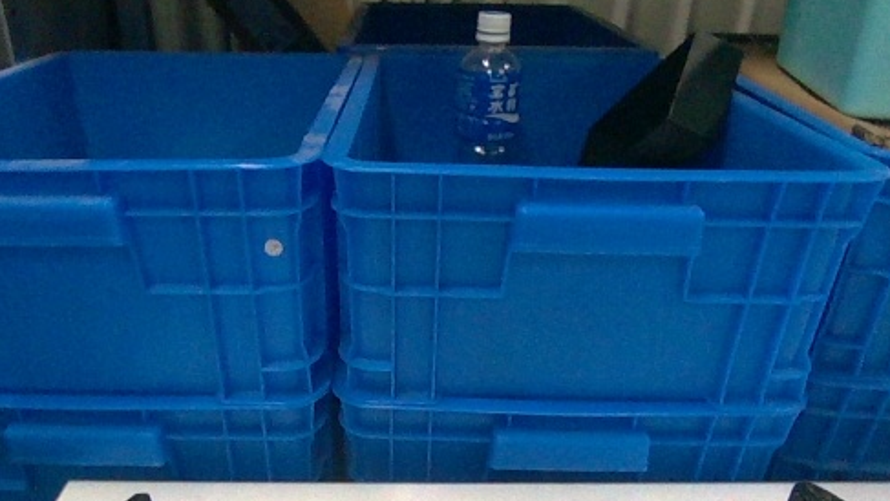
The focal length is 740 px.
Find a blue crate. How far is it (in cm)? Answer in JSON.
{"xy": [543, 278], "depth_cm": 43.4}
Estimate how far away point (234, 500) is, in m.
0.473
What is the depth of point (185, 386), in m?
0.470
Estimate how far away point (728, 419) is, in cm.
48.7
